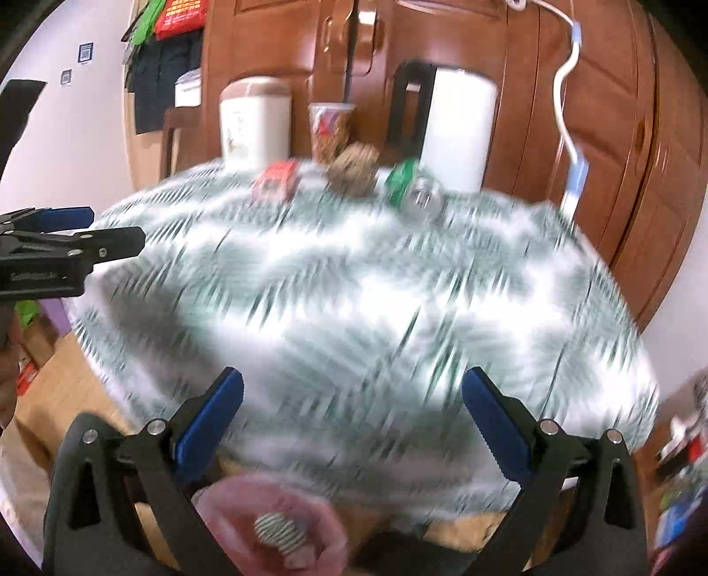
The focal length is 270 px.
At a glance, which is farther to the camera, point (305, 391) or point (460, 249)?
point (460, 249)

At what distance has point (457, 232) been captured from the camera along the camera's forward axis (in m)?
0.295

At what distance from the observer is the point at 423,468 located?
203 mm

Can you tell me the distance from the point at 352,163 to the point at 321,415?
285mm

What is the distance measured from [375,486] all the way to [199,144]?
1.087m

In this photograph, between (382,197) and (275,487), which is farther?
(275,487)

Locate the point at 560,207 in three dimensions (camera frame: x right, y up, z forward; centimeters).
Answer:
(36.8, 15.0, 35.5)

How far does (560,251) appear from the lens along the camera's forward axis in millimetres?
285

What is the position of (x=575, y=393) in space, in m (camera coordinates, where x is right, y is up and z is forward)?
(0.153, -0.068, 0.129)

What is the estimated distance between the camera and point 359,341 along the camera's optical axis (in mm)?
158

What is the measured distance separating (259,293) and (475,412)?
0.154 metres

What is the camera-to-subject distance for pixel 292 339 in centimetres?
15.7

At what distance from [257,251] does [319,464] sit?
0.242m

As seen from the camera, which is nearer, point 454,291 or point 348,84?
point 454,291

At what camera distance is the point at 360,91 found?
1.454 feet

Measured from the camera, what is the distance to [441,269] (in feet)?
0.746

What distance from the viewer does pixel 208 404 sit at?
8.0 centimetres

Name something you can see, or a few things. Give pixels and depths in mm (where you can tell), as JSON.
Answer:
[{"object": "drink cup", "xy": [329, 131], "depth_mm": 434}, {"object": "pink-lined bin", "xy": [275, 527]}, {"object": "red carton", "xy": [276, 179], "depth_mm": 303}, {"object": "brown lid", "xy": [255, 88], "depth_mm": 359}, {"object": "black holder", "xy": [421, 77], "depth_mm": 320}, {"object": "green wrapper", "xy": [409, 187], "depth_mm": 281}]
